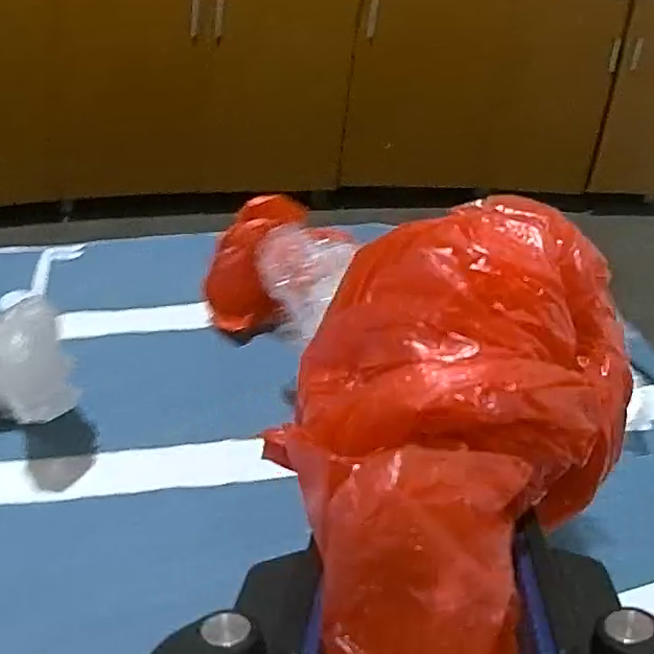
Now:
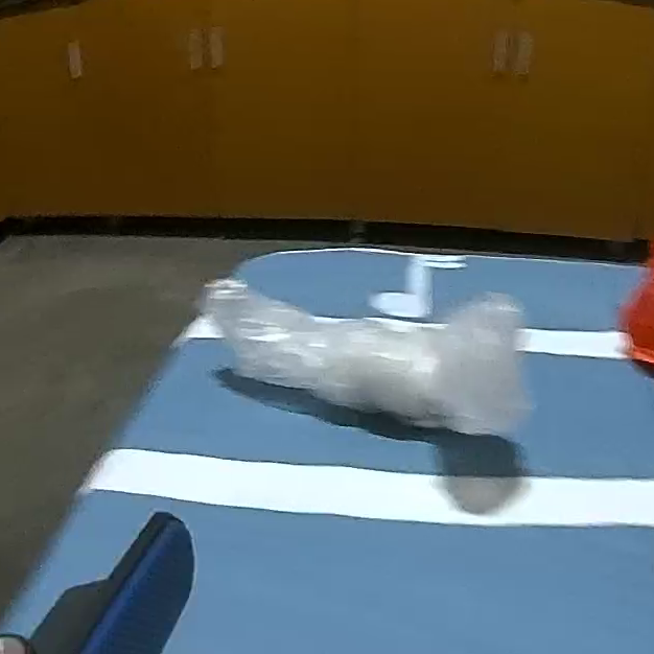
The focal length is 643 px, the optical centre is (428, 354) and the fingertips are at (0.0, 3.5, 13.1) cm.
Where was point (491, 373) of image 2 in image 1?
[24, 371]
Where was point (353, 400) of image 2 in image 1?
out of view
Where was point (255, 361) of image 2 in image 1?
out of view
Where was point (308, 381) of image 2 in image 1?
out of view
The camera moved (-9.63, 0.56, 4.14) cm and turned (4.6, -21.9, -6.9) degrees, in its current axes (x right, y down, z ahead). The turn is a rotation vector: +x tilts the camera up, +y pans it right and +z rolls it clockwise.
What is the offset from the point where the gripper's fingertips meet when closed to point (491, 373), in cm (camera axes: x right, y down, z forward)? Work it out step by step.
In image 1: (24, 371)
Lens distortion: too large to triangulate
Estimated depth ~ 24.5 cm
Right of the camera = (x - centre x) * depth / focal length = (491 - 428) * 24.5 / 643 = 2.4 cm
Down from the camera = (y - centre y) * depth / focal length = (373 - 354) * 24.5 / 643 = 0.7 cm
From the fingertips = (right, down, depth) - fingertips = (2.4, 0.7, 24.5) - (0.0, 3.5, 13.1) = (2.4, -2.8, 11.4) cm
Between the fingers? no
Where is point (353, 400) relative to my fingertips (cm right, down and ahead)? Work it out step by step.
In image 1: out of view, so can't triangulate
Estimated depth ~ 30.1 cm
Right of the camera = (x - centre x) * depth / focal length = (353 - 428) * 30.1 / 643 = -3.5 cm
Down from the camera = (y - centre y) * depth / focal length = (400 - 354) * 30.1 / 643 = 2.2 cm
From the fingertips = (right, down, depth) - fingertips = (-3.5, 2.2, 30.1) - (0.0, 3.5, 13.1) = (-3.5, -1.3, 17.0) cm
Between the fingers? no
